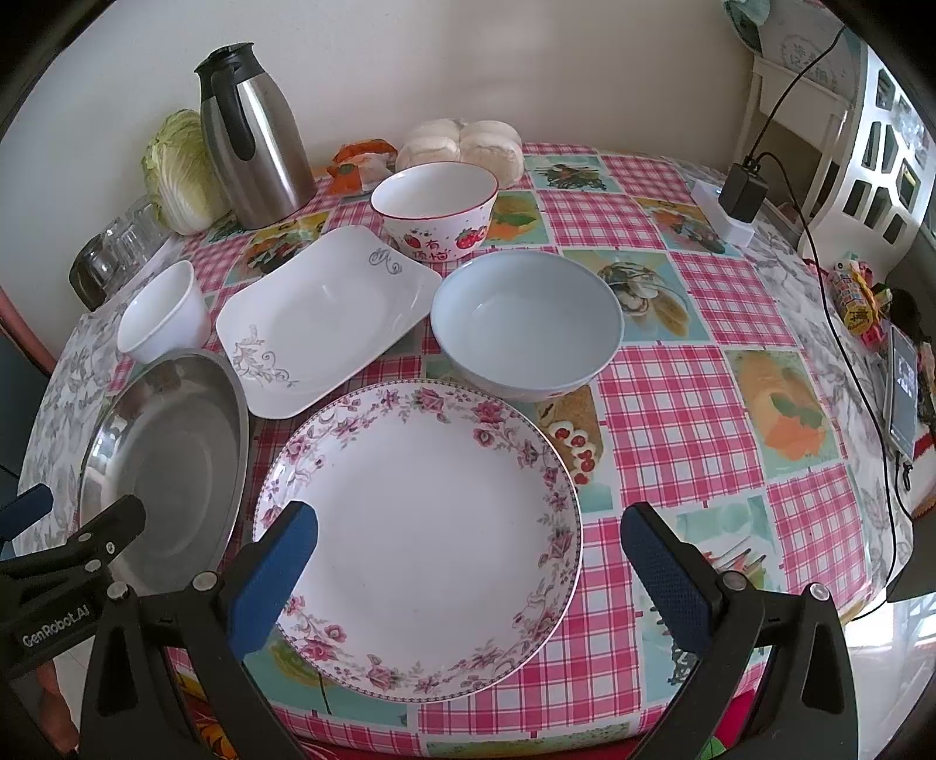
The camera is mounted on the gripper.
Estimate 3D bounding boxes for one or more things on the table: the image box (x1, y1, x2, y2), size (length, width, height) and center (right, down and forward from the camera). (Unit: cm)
- small white bowl: [431, 250, 624, 402]; [11.2, 10.9, 5.5]; [3.8, -3.1, 22.8] cm

